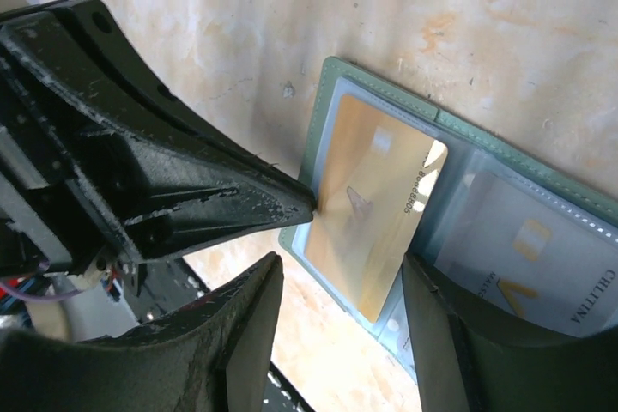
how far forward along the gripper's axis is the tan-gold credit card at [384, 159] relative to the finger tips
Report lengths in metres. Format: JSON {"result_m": 0.029}
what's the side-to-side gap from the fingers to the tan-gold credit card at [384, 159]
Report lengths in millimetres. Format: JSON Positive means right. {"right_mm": 16}
